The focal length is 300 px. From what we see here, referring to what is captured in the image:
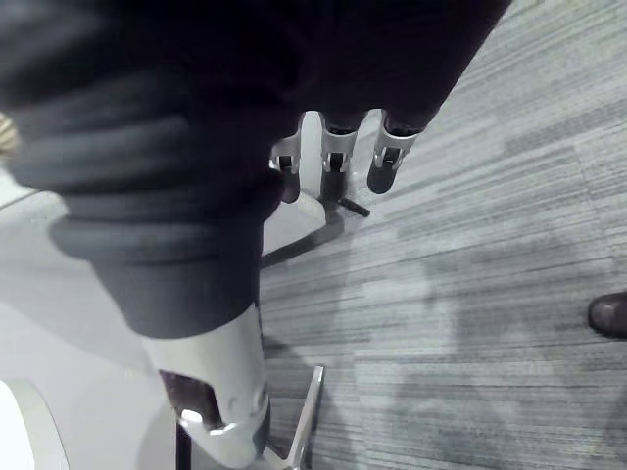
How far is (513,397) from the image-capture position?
49.4cm

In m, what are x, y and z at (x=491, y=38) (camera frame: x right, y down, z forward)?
(0.393, -0.434, 0.612)

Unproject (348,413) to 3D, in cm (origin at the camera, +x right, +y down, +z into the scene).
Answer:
(9.9, 37.9, 66.2)

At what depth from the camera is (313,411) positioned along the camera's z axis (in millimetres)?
684

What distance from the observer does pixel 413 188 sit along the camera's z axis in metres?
0.66

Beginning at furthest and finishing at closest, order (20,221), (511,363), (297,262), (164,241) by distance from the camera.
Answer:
(297,262) > (511,363) > (20,221) > (164,241)

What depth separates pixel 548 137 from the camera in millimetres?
525

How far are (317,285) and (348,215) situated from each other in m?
0.20

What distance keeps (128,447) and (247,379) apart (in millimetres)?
1032

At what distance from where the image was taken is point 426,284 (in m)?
0.61

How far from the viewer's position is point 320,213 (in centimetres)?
59.5

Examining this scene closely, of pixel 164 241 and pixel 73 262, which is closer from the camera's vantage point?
pixel 164 241

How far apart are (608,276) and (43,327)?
3.824ft

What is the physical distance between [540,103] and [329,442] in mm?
822

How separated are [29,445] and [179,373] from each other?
33.8cm

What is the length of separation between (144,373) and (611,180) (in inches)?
46.81

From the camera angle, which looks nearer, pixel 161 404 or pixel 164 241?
pixel 164 241

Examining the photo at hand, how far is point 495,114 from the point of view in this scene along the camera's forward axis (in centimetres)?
58.3

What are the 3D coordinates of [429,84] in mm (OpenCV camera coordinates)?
(27, -35, 64)

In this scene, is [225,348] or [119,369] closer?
[225,348]

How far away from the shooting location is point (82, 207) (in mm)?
45

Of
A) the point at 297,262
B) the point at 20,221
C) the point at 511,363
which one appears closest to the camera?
the point at 20,221

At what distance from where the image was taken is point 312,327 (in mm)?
760
